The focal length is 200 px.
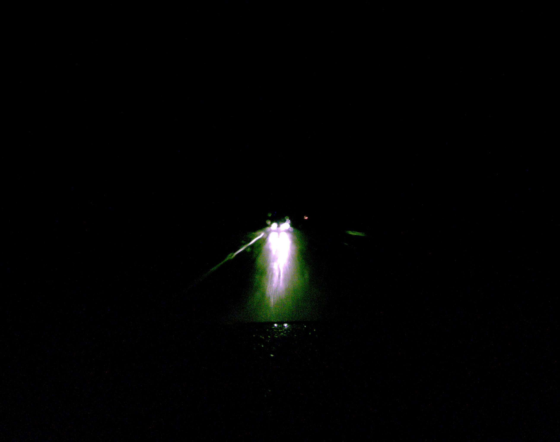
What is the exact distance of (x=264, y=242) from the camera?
15399mm

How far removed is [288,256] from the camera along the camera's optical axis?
29.9ft

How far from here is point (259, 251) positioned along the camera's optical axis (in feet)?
37.4

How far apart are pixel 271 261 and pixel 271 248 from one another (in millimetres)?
4054

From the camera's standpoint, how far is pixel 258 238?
18979 millimetres

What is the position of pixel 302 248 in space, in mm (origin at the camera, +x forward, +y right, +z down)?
(11689, 1256, 1481)

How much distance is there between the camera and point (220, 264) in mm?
7505

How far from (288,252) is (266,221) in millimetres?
68109

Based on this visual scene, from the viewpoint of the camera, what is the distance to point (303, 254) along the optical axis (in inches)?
372

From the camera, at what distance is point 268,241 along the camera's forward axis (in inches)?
655

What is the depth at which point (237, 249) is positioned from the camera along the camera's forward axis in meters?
10.4

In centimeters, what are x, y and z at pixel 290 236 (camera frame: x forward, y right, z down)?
(2100, 94, 141)

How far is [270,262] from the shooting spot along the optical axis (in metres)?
8.00

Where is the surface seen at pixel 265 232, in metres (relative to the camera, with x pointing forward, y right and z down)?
(28.55, -2.24, 1.39)
